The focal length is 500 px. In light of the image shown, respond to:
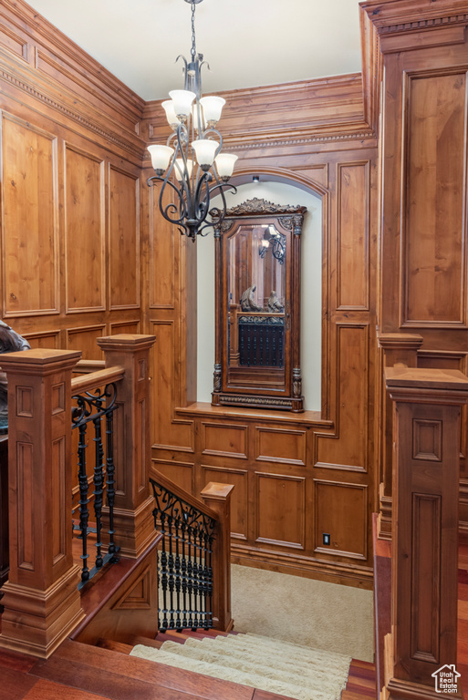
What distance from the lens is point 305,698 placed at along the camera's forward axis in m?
1.76

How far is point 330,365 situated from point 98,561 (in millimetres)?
2863

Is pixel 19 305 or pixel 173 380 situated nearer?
pixel 19 305

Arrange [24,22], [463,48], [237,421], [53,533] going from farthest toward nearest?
[237,421], [24,22], [463,48], [53,533]

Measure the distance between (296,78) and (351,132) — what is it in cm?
66

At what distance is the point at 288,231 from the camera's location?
4656mm

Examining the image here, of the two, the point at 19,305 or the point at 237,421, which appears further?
the point at 237,421

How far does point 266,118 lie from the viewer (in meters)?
4.46

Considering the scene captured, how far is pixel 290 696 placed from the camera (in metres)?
1.69

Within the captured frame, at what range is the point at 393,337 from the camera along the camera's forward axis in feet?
7.41

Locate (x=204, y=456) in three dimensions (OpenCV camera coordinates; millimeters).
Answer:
(-286, 1040, 4867)

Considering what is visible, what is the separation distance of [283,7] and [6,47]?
5.79 feet

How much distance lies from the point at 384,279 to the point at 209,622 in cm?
251

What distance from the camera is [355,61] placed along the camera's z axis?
391 cm

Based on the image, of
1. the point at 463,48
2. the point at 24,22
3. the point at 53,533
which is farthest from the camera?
the point at 24,22

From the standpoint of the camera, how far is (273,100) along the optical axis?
14.5 feet

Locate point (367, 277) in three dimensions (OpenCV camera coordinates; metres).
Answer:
(1.15, -0.62, 4.28)

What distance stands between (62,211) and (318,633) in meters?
3.76

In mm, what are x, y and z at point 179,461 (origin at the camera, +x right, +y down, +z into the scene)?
(-546, 1114, 4961)

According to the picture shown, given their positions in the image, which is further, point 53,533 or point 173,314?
point 173,314

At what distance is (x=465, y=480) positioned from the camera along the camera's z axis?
265cm

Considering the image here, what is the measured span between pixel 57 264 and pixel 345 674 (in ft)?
10.4

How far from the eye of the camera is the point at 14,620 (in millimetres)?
1682
